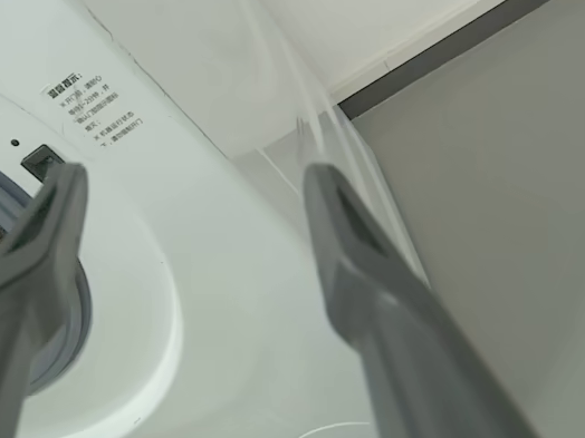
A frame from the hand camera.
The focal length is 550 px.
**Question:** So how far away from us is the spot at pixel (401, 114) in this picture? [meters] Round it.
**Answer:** Depth: 0.95 m.

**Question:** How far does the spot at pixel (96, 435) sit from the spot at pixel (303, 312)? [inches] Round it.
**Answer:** Looks like 10 in.

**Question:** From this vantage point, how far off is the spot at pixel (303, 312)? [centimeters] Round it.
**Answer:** Roughly 41 cm.

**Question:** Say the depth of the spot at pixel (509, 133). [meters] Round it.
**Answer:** I'd estimate 0.80 m.

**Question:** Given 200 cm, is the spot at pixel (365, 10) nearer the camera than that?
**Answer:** yes

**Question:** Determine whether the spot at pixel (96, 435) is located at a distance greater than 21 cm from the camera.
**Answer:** yes

